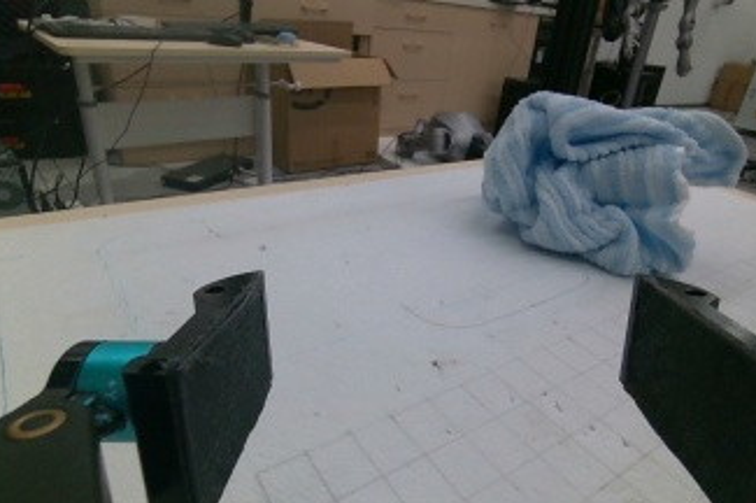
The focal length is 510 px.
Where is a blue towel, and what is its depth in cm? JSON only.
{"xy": [594, 166], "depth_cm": 35.5}
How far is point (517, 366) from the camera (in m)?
0.251
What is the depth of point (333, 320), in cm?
27.2
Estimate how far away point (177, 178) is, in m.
2.173
